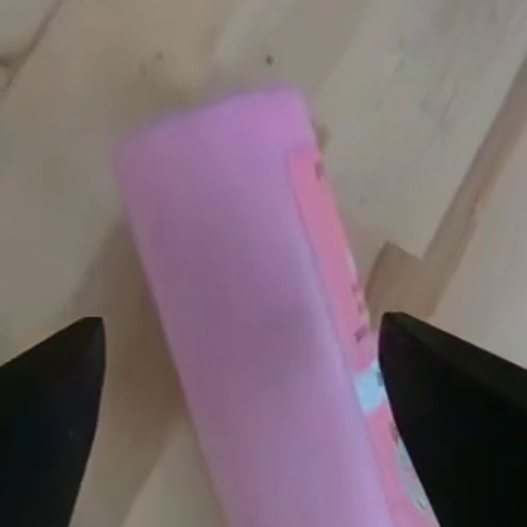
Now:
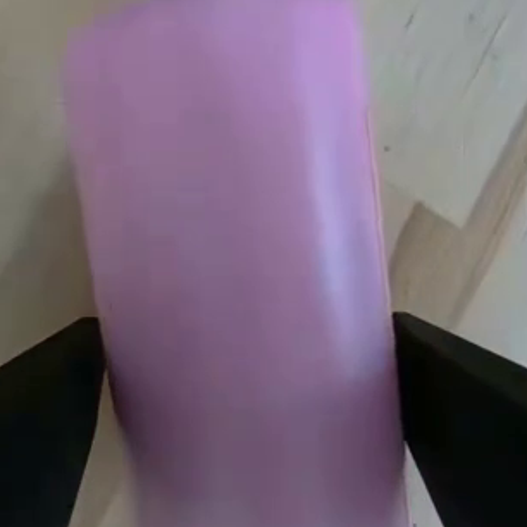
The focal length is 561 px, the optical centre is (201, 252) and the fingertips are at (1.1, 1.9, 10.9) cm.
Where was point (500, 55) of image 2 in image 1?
[449, 128]
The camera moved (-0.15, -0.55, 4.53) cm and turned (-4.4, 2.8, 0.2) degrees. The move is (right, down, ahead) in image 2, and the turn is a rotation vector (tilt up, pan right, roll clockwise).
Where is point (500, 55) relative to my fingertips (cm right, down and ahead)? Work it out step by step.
In image 1: (449, 128)
Lens distortion: small
Corrected for the turn = (449, 128) rotated by (4.4, -2.8, -0.2) degrees = (421, 84)
Shift in x = 421 - 500 = -79 px
Pixels from centre = 421 - 201 = 220 px
Depth = (focal length · move right - pixels from centre · move ahead) / shift = (561 · (-0.15) - 220 · 4.53) / (-79) = (-84.15 - 996.6) / (-79) = -1080.75 / (-79) = 13.7 cm
Right of the camera = (x - centre x) · depth / focal length = (500 - 201) · 13.7 / 561 = 7.3 cm
Down from the camera = (y - centre y) · depth / focal length = (55 - 252) · 13.7 / 561 = -4.8 cm
From the fingertips = (right, down, depth) - fingertips = (7.3, -4.8, 13.7) - (1.1, 1.9, 10.9) = (6.2, -6.7, 2.8) cm
Between the fingers? no
